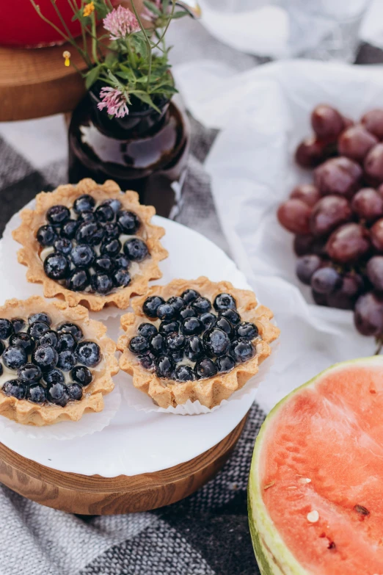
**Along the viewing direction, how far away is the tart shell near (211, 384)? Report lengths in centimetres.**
51.1 centimetres.

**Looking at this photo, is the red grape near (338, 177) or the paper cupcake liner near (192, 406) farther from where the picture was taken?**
The red grape.

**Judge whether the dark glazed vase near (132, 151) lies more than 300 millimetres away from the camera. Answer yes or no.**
Yes.

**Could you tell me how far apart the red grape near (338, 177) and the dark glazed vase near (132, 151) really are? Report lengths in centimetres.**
13.9 centimetres.

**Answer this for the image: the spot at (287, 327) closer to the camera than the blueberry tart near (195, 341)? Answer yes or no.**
No.

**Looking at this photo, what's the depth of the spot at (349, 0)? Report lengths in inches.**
30.0 inches.

